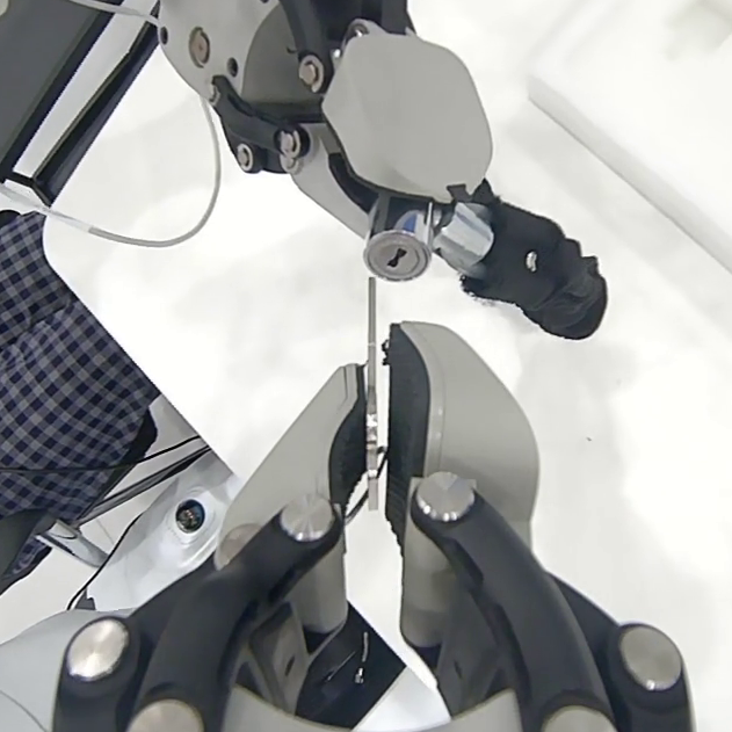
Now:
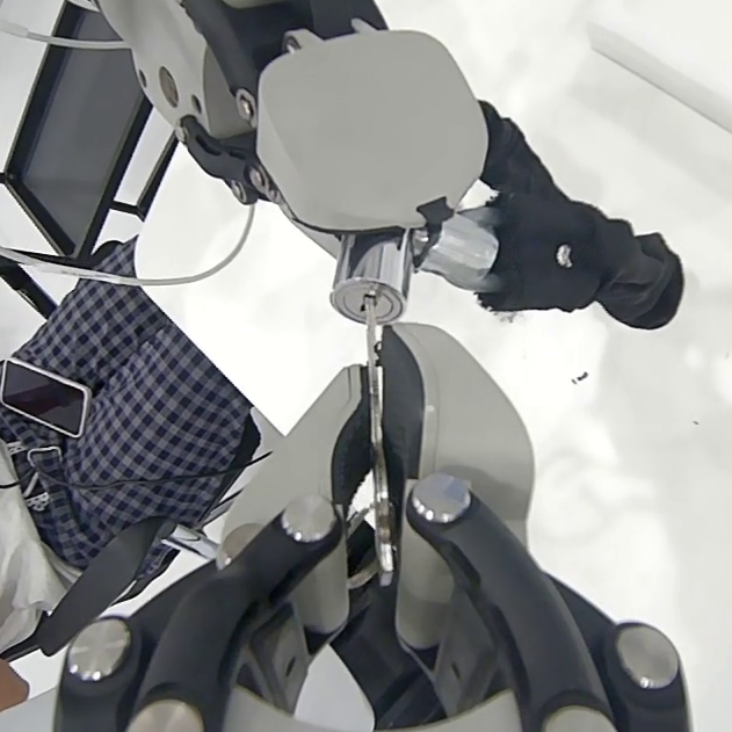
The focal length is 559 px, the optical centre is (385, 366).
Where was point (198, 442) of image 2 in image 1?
[91, 432]
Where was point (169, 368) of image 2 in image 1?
[68, 350]
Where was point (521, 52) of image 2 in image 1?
hidden
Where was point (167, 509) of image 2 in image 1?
[46, 503]
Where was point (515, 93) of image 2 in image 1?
hidden
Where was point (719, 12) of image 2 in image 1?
[639, 85]
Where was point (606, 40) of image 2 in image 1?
[541, 92]
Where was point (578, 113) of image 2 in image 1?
[510, 152]
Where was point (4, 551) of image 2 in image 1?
out of view
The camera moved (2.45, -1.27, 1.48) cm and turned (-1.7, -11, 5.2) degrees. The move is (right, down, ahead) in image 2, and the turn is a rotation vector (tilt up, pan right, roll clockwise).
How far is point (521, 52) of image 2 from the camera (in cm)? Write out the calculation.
In image 1: hidden, so can't triangulate
Depth by eye: about 40.9 cm
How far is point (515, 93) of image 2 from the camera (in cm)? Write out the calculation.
In image 1: hidden, so can't triangulate
Depth by eye: about 41.2 cm
